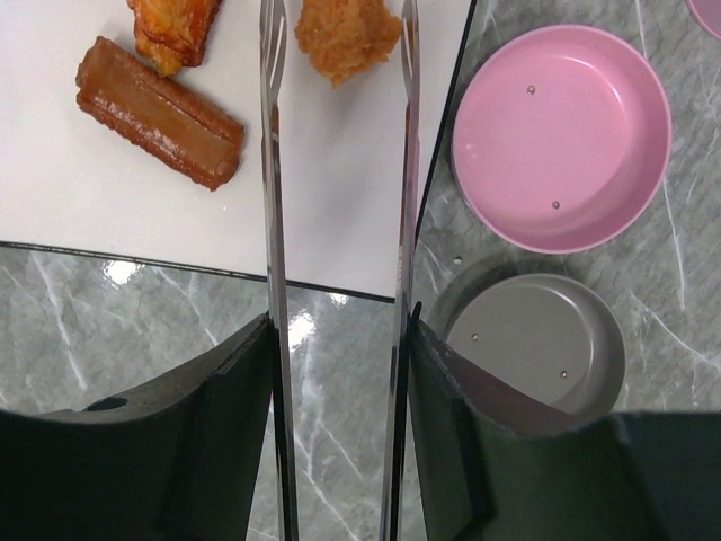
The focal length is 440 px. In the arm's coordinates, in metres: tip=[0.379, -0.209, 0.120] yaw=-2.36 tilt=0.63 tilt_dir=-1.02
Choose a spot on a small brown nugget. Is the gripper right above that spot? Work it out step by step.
Small brown nugget: at (347, 36)
Going straight down, the gripper lands at: (321, 262)
Offset right in the picture ≈ 0.011 m
Offset up in the picture ≈ 0.103 m
Picture right, in the arm's axes = (cos(yaw), sin(yaw)) = (cos(-2.36), sin(-2.36)) = (-0.710, -0.704)
Picture up, in the arm's axes = (-sin(yaw), cos(yaw)) = (0.704, -0.710)
Move = offset right * picture right + offset up * picture up = 0.011 * (-0.710, -0.704) + 0.103 * (0.704, -0.710) = (0.065, -0.081) m
Goal = tip + move = (0.379, -0.209) + (0.065, -0.081) = (0.444, -0.290) m
Distance to move = sqrt(0.065^2 + (-0.081)^2) = 0.104 m
Lined up (within 0.02 m)? 0.104 >= 0.02, so no
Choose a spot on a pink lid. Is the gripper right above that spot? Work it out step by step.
Pink lid: at (561, 135)
Going straight down, the gripper lands at: (321, 262)
Offset right in the picture ≈ 0.135 m
Offset up in the picture ≈ 0.066 m
Picture right, in the arm's axes = (cos(yaw), sin(yaw)) = (cos(-2.36), sin(-2.36)) = (-0.710, -0.704)
Picture up, in the arm's axes = (-sin(yaw), cos(yaw)) = (0.704, -0.710)
Move = offset right * picture right + offset up * picture up = 0.135 * (-0.710, -0.704) + 0.066 * (0.704, -0.710) = (-0.049, -0.142) m
Goal = tip + move = (0.379, -0.209) + (-0.049, -0.142) = (0.330, -0.351) m
Distance to move = sqrt((-0.049)^2 + (-0.142)^2) = 0.150 m
Lined up (within 0.02 m)? 0.150 >= 0.02, so no
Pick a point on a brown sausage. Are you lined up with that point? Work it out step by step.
Brown sausage: at (158, 111)
Going straight down, the gripper lands at: (321, 262)
Offset right in the picture ≈ -0.072 m
Offset up in the picture ≈ 0.074 m
Picture right, in the arm's axes = (cos(yaw), sin(yaw)) = (cos(-2.36), sin(-2.36)) = (-0.710, -0.704)
Picture up, in the arm's axes = (-sin(yaw), cos(yaw)) = (0.704, -0.710)
Move = offset right * picture right + offset up * picture up = -0.072 * (-0.710, -0.704) + 0.074 * (0.704, -0.710) = (0.103, -0.002) m
Goal = tip + move = (0.379, -0.209) + (0.103, -0.002) = (0.482, -0.211) m
Distance to move = sqrt(0.103^2 + (-0.002)^2) = 0.103 m
Lined up (within 0.02 m)? 0.103 >= 0.02, so no
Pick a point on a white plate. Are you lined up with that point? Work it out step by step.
White plate: at (90, 192)
Going straight down, the gripper lands at: (321, 262)
Offset right in the picture ≈ -0.108 m
Offset up in the picture ≈ 0.038 m
Picture right, in the arm's axes = (cos(yaw), sin(yaw)) = (cos(-2.36), sin(-2.36)) = (-0.710, -0.704)
Picture up, in the arm's axes = (-sin(yaw), cos(yaw)) = (0.704, -0.710)
Move = offset right * picture right + offset up * picture up = -0.108 * (-0.710, -0.704) + 0.038 * (0.704, -0.710) = (0.103, 0.049) m
Goal = tip + move = (0.379, -0.209) + (0.103, 0.049) = (0.482, -0.160) m
Distance to move = sqrt(0.103^2 + 0.049^2) = 0.114 m
Lined up (within 0.02 m)? 0.114 >= 0.02, so no
